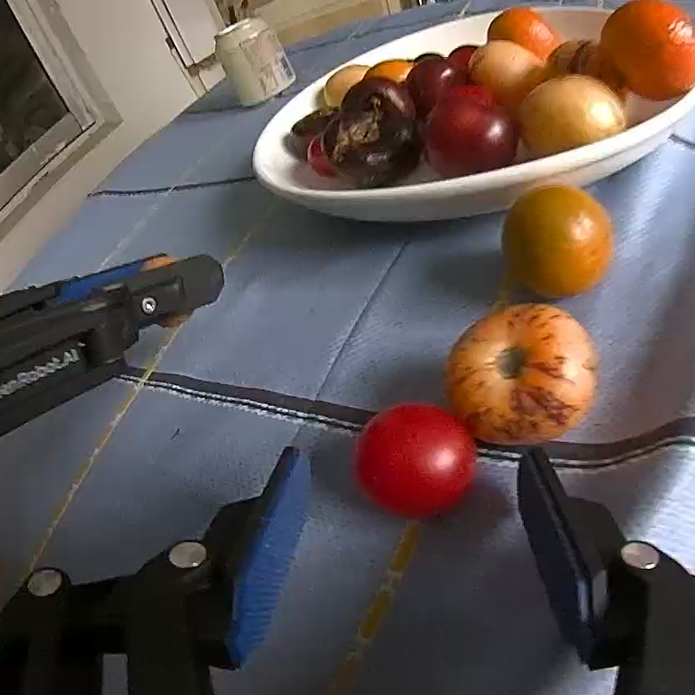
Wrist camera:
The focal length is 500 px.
left or right: which way does the small red fruit located at (414, 460) go to reach the orange-green fruit located at (555, 239)?
Right.
Imagine someone sliding the small red fruit located at (414, 460) over to the striped apple. Right or left, in the image?
Right.
In the robot's view, is the small red fruit located at (414, 460) narrower than 10 mm? Reply YES or NO.
NO.
